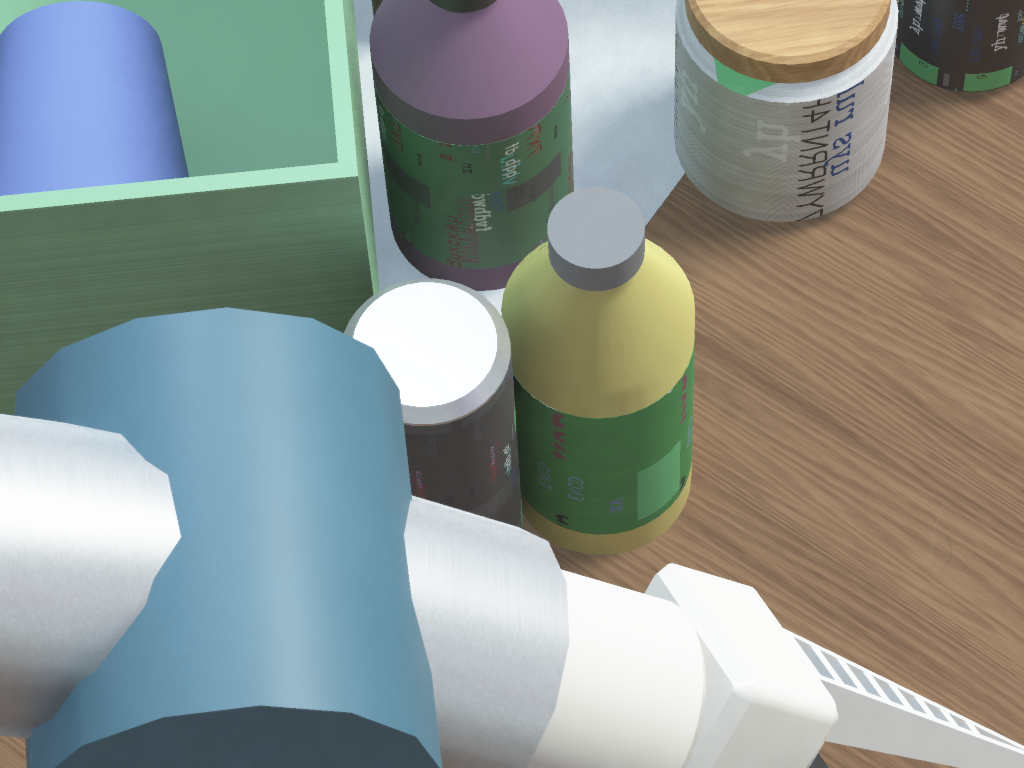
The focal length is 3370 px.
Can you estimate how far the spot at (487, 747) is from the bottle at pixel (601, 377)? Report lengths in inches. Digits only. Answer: 13
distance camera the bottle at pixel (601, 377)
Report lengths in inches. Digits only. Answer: 42
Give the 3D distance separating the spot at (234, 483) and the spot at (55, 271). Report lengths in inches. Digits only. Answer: 15
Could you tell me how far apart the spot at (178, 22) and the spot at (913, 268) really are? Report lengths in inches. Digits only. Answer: 12
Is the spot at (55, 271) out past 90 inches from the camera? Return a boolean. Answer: False
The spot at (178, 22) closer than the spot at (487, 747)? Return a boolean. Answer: False
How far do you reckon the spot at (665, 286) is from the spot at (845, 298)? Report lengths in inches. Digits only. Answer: 6
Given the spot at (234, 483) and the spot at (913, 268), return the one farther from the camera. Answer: spot at (913, 268)
